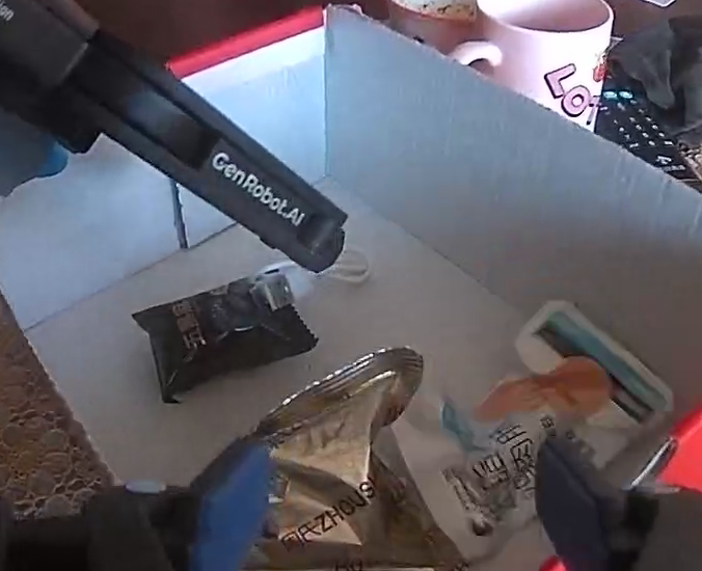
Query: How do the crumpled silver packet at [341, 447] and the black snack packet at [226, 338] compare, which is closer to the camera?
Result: The crumpled silver packet
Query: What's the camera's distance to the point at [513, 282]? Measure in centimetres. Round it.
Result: 36 cm
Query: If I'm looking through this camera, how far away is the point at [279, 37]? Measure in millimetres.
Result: 377 mm
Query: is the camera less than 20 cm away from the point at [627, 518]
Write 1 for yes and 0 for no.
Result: 1
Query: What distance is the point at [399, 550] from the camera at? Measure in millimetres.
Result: 261 mm
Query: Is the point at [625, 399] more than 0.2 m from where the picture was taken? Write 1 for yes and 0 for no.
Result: 1
